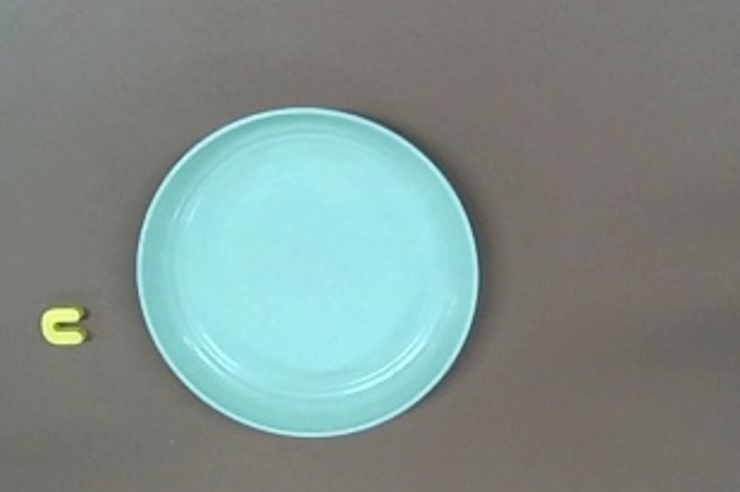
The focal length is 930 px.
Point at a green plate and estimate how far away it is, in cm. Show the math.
Location: (306, 273)
Opposite edges: (188, 152), (428, 392)
Size in pixels = √((428 - 188)² + (392 - 152)²) = 339 px
Real size ≈ 19.8 cm
Distance = focal length · real size / size in pixels = 930 · 19.8 / 339 = 54.3 cm
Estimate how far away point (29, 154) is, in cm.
54.6
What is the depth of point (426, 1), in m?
0.527
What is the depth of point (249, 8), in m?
0.527
